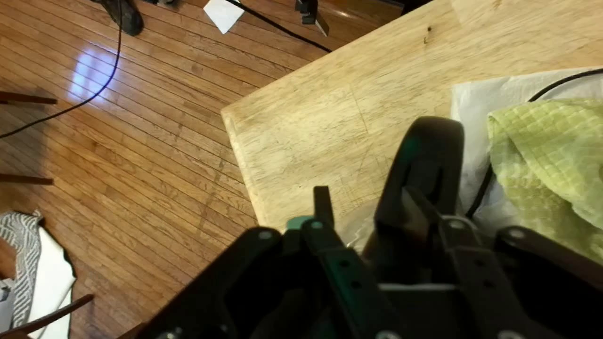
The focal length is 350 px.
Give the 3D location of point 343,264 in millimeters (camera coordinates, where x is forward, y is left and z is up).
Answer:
(96, -11, -26)

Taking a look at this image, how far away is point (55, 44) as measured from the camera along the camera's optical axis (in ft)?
6.27

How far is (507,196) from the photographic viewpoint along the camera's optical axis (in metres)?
0.30

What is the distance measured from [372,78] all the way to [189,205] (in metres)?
1.38

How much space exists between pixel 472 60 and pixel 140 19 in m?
1.75

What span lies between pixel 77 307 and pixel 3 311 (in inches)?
24.91

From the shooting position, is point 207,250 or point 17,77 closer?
point 207,250

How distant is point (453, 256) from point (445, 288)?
0.035 feet

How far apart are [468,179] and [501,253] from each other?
9.90 inches

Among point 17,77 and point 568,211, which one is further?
point 17,77

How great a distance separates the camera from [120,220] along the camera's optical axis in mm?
1760

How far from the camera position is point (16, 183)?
2063 mm

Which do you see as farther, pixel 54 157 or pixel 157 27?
pixel 54 157

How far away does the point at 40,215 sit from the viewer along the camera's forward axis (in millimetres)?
1987

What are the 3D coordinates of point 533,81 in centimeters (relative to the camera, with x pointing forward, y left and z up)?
(32.3, -21.4, 8.5)

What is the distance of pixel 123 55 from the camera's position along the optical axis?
1.73m

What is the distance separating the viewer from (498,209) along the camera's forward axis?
0.33m

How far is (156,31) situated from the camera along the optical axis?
1.65 metres

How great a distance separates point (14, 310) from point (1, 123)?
1120 millimetres

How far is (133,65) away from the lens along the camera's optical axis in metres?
1.71

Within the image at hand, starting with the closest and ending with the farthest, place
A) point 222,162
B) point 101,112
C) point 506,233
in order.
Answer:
point 506,233
point 222,162
point 101,112

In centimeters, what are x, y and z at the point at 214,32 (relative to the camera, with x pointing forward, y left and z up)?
(152.7, 39.5, 61.8)

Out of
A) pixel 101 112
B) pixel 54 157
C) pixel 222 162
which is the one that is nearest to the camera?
pixel 222 162
